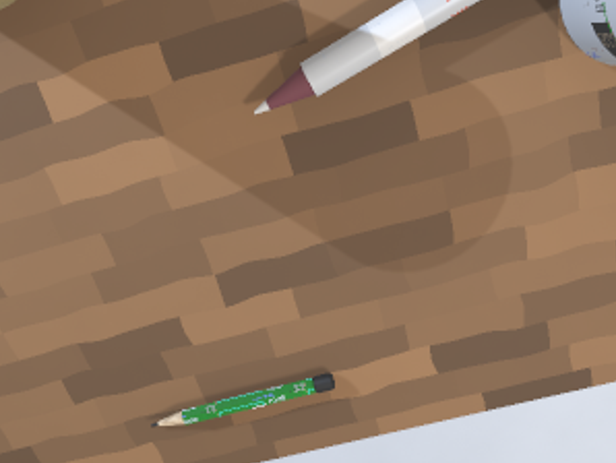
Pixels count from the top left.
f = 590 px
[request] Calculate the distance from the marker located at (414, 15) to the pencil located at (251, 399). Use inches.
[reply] around 7.9 inches
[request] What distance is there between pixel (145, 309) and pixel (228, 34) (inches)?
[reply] around 5.5 inches
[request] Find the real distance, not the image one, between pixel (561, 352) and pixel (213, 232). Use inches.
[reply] around 7.6 inches
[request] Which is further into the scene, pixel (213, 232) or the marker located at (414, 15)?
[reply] pixel (213, 232)
